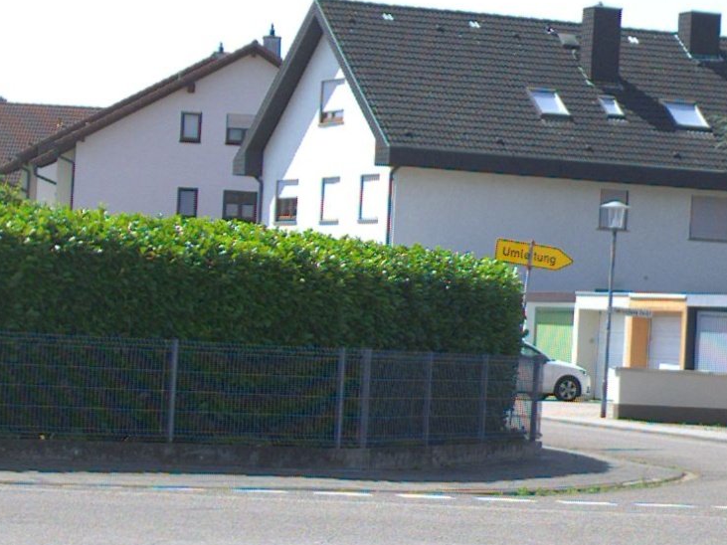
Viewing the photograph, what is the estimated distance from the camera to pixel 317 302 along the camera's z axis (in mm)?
35768

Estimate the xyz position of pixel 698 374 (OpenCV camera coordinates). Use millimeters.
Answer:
(6676, 2017, 67674)

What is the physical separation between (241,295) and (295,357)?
0.98 meters

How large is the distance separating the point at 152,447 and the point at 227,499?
615cm

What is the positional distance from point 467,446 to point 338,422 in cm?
274

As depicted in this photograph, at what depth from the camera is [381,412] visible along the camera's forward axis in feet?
122

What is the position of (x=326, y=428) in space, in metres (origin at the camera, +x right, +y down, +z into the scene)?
(-0.39, 1.64, 36.18)

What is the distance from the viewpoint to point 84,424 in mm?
34268

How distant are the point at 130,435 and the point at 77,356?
1.10 m

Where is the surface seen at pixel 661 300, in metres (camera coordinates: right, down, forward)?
(6.87, 0.65, 78.34)

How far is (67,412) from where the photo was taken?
34095 mm

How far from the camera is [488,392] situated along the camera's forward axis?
39804 mm

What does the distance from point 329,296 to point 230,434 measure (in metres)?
1.79

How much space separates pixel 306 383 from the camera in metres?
35.8

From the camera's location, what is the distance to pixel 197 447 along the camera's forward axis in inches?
1362

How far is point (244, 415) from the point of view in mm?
35355

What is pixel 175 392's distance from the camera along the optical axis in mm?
34817
